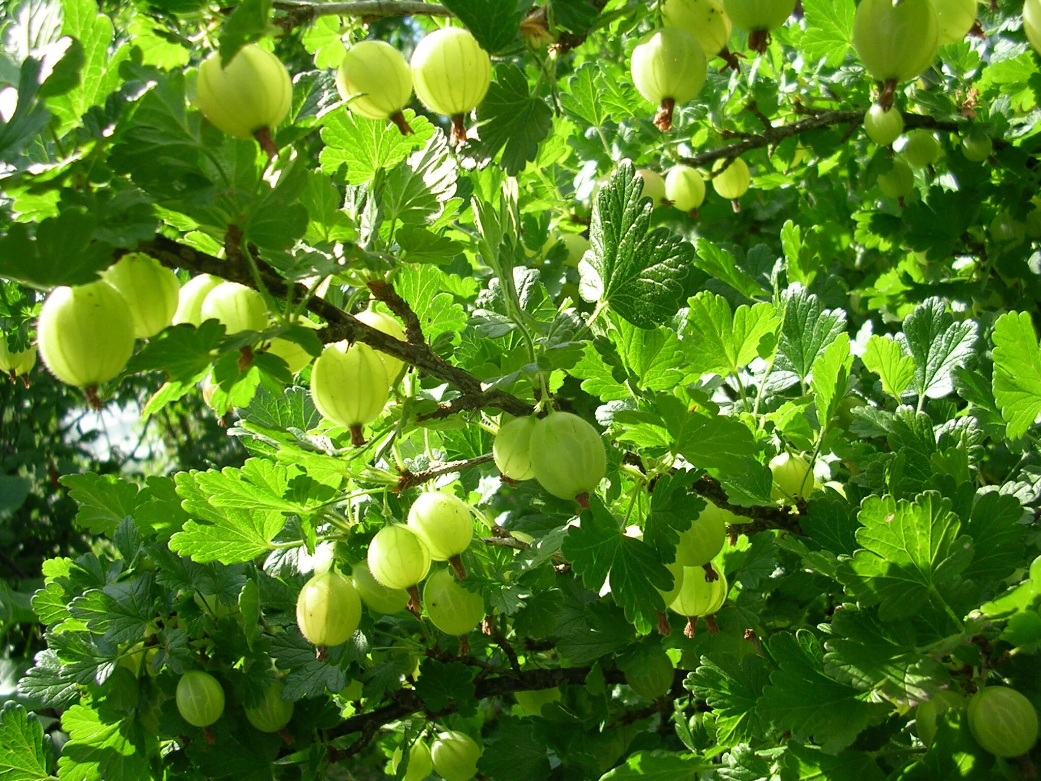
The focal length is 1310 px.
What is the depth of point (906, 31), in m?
0.31
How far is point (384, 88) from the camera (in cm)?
31.0
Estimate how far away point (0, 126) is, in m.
0.25
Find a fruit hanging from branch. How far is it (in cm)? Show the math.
Pixel: (85, 335)
Endpoints: (84, 284), (92, 405)
Size in pixels = √((92 - 84)² + (405 - 284)²) = 121 px
Actual size ≈ 2.4 cm
Depth = focal length · actual size / size in pixels = 1310 · 2.4 / 121 = 26.0 cm
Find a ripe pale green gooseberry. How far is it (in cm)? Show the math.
Pixel: (451, 75)
Endpoints: (445, 27), (460, 141)
Size in pixels = √((460 - 445)² + (141 - 27)²) = 115 px
Actual size ≈ 2.7 cm
Depth = focal length · actual size / size in pixels = 1310 · 2.7 / 115 = 30.8 cm
